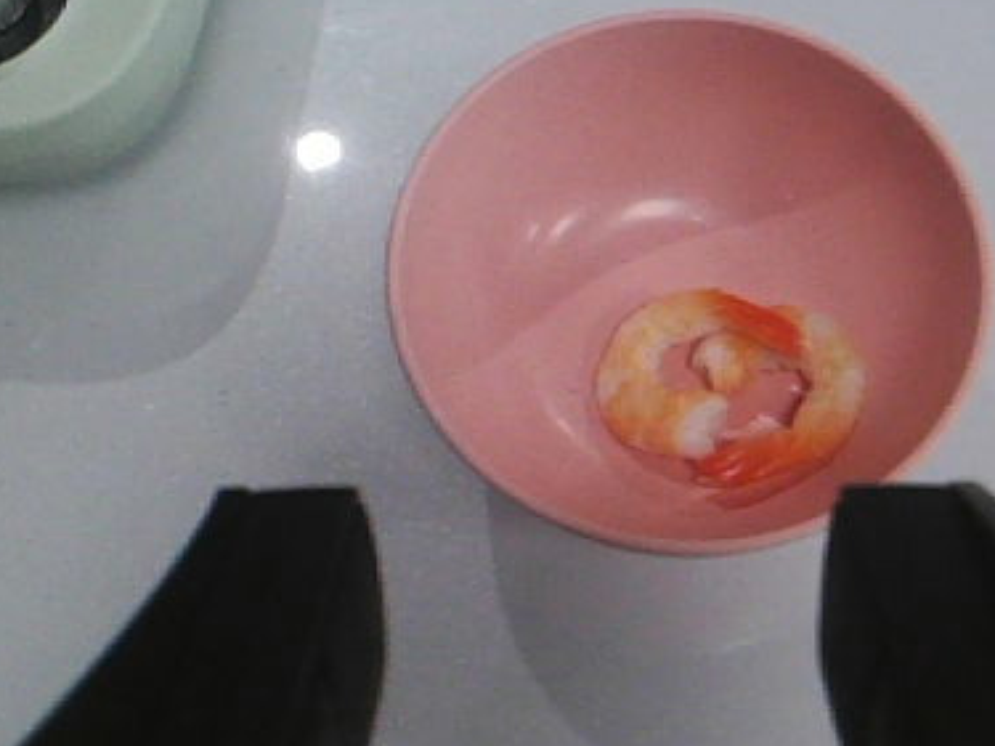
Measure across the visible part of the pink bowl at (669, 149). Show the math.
True size ≈ 13.2 cm
Opposite edges: (454, 441), (919, 116)
Apparent size = √((919 - 454)² + (441 - 116)²) = 567 px
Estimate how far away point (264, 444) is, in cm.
33.8
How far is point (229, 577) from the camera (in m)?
0.097
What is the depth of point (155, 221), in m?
0.370
